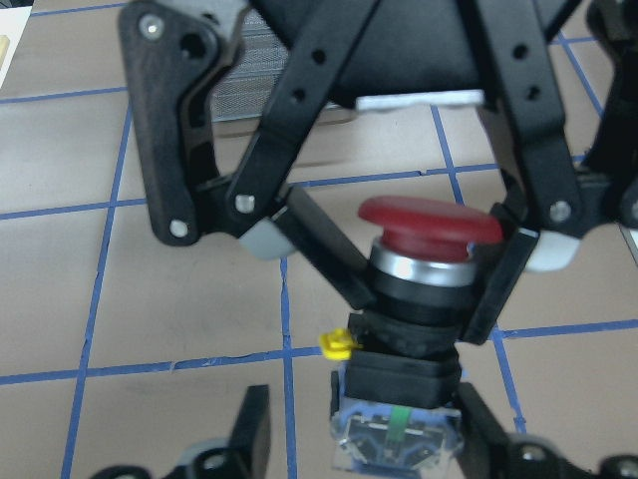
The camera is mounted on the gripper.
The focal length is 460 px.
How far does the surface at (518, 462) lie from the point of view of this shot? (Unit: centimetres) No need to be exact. approximately 11 centimetres
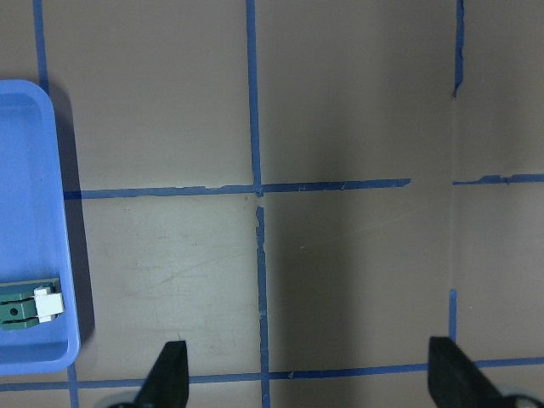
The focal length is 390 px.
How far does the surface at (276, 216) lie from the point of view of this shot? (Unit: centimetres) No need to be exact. approximately 48 centimetres
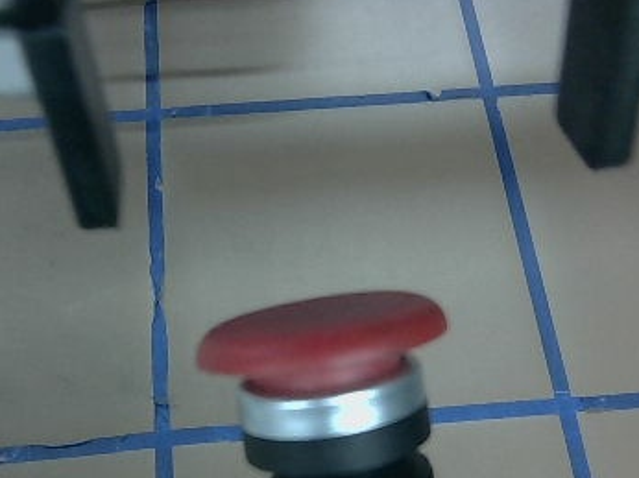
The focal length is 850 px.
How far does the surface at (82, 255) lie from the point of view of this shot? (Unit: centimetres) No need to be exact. approximately 55 centimetres
